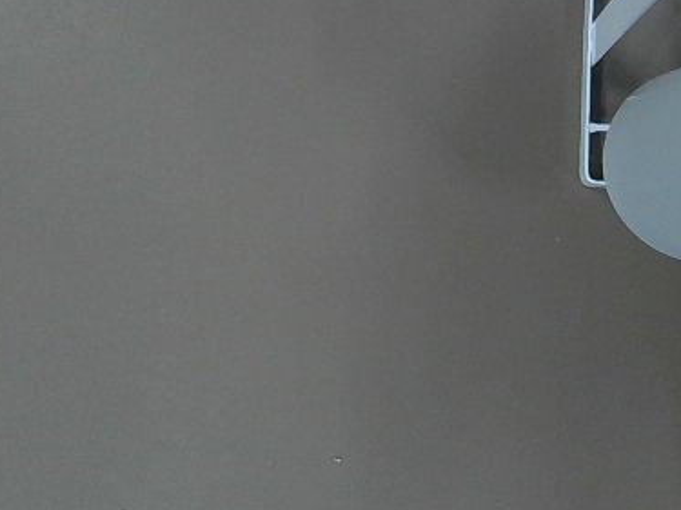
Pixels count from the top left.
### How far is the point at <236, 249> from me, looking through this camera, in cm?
It's about 41.9 cm away.

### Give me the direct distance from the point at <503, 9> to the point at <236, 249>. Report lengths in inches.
That's roughly 7.0 in.

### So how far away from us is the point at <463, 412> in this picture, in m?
That's 0.407 m.

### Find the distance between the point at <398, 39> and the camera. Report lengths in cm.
I'd say 41.4 cm.

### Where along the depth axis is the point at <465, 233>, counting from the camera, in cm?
Its depth is about 40.9 cm.

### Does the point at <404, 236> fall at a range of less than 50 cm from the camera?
yes

